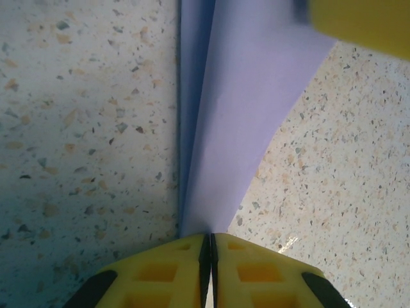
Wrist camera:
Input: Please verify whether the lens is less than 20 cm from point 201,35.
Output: yes
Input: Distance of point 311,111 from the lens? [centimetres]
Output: about 11.8 cm
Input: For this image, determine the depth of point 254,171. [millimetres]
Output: about 101 mm
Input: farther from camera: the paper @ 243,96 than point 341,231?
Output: no
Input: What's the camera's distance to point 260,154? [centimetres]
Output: about 10.2 cm
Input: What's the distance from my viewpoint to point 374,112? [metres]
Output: about 0.144 m
